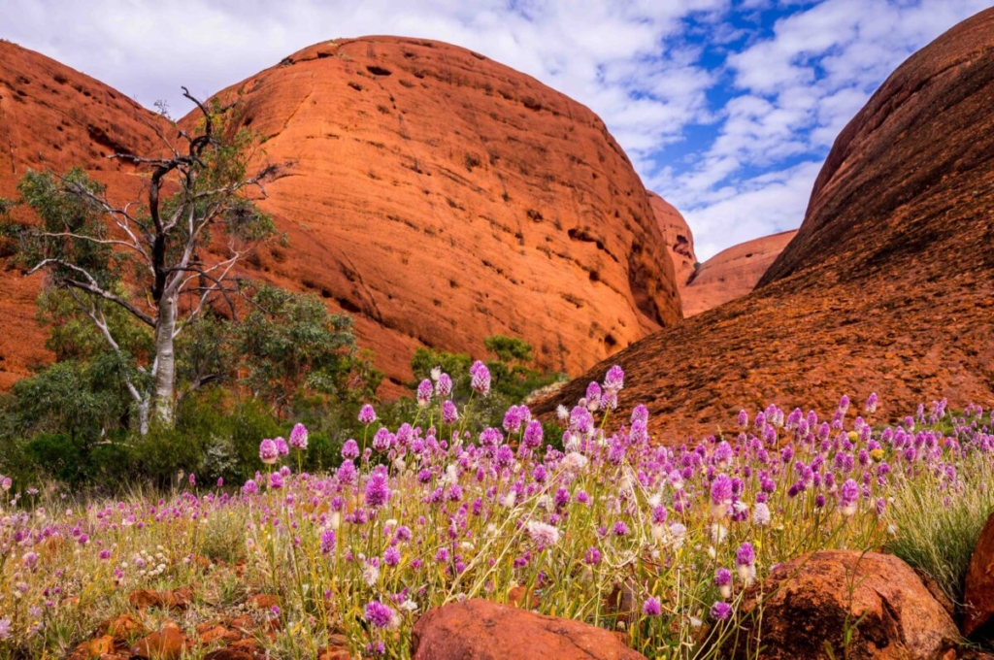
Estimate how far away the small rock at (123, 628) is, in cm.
276.2
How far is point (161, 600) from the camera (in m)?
3.182
